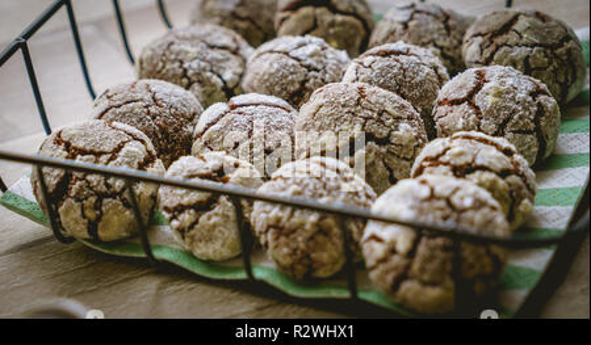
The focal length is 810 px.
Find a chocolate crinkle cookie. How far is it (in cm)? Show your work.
Position in the image: (430, 253)
Edges: (381, 287), (493, 198)
Size in the image = sqrt((493 - 381)^2 + (287 - 198)^2) = 143 px
Real size ≈ 4.2 cm
Depth = focal length * real size / size in the image = 810 * 4.2 / 143 = 23.8 cm
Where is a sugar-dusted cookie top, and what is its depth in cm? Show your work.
Position in the image: (99, 190)
Edges: (95, 120), (101, 240)
Size in the image = sqrt((101 - 95)^2 + (240 - 120)^2) = 120 px
Real size ≈ 4.2 cm
Depth = focal length * real size / size in the image = 810 * 4.2 / 120 = 28.4 cm
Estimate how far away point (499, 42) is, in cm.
33.3
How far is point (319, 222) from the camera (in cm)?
25.1
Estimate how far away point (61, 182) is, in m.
0.28
